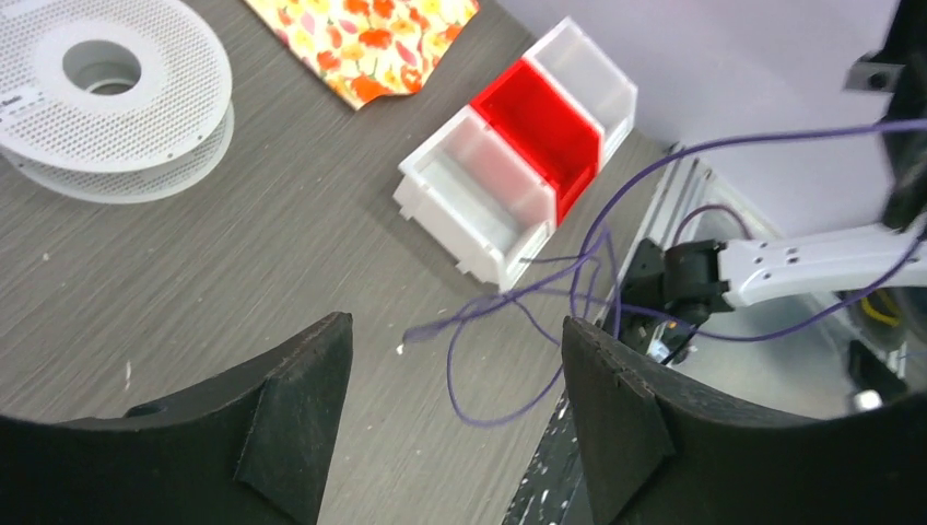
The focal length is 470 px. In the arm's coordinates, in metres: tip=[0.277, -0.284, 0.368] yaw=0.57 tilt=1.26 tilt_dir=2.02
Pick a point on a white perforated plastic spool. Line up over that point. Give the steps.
White perforated plastic spool: at (87, 131)
Where the gripper would land: (326, 404)
Gap right in the picture ~ -0.219 m
Gap up in the picture ~ 0.199 m
Picture right, in the arm's axes = (cos(yaw), sin(yaw)) = (cos(0.57), sin(0.57)) = (0.842, 0.540)
Picture up, in the arm's axes = (-sin(yaw), cos(yaw)) = (-0.540, 0.842)
Move = gap right * picture right + gap up * picture up = -0.219 * (0.842, 0.540) + 0.199 * (-0.540, 0.842) = (-0.292, 0.049) m
Target = tip + move = (0.277, -0.284) + (-0.292, 0.049) = (-0.015, -0.235) m
Length of the move = sqrt((-0.292)**2 + 0.049**2) = 0.296 m
Already lined up (within 0.02 m)? 0.296 >= 0.02, so no
